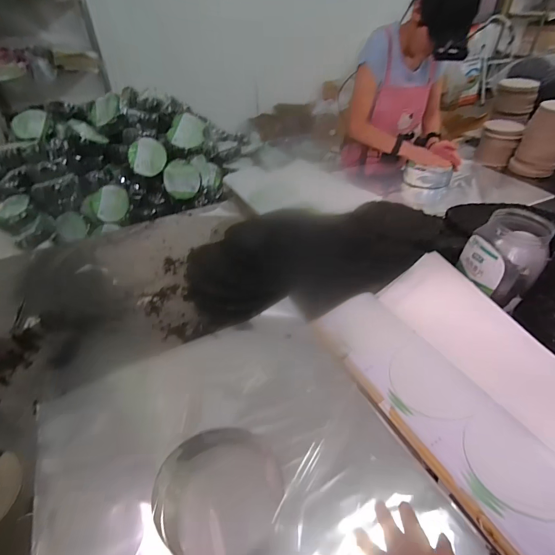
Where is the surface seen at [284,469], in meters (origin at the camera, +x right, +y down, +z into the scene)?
(0.009, 0.315, 0.516)

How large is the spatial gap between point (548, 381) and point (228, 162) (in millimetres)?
1532

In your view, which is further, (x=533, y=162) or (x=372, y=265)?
(x=533, y=162)

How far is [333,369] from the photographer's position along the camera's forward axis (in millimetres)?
621

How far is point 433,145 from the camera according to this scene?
1.325m

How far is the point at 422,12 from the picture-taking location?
117.4 centimetres

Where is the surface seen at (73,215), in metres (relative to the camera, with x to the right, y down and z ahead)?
(-0.841, -0.244, 1.384)

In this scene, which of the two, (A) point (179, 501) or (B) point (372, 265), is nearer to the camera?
(A) point (179, 501)

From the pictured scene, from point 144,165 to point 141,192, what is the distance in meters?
0.118

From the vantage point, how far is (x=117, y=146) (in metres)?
1.551

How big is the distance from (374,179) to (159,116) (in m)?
1.023

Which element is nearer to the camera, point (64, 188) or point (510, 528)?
point (510, 528)

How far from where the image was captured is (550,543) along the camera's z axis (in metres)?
0.388

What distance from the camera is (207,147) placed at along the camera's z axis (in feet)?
5.447

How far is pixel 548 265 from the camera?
643 mm

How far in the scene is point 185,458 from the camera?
480mm

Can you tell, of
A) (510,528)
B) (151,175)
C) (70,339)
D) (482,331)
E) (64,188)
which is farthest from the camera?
(151,175)

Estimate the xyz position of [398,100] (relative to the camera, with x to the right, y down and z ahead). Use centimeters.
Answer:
(44.4, -64.2, 130.1)

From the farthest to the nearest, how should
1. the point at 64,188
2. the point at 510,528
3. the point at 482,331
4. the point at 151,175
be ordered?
the point at 151,175
the point at 64,188
the point at 482,331
the point at 510,528

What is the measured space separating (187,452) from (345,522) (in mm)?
250

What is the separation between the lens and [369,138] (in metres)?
1.356

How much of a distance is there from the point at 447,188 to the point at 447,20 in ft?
1.716

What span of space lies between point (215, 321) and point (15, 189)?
3.842 ft
